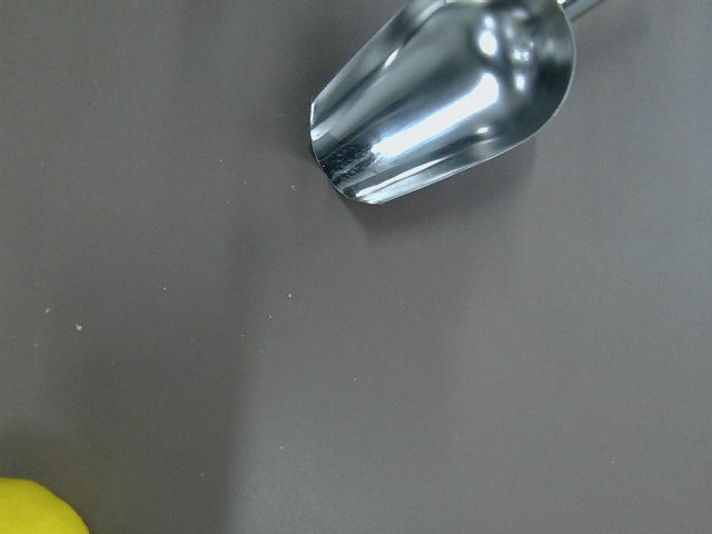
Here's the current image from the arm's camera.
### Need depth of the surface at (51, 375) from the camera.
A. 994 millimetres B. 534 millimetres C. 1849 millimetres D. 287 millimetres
D

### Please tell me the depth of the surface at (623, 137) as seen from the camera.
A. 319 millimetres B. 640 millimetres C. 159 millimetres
A

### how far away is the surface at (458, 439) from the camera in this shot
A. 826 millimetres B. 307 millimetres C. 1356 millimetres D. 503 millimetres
B

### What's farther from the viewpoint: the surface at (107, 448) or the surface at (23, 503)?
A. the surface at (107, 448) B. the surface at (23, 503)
A

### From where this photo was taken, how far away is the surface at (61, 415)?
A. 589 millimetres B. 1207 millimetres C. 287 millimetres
C

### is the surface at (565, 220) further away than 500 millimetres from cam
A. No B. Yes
A

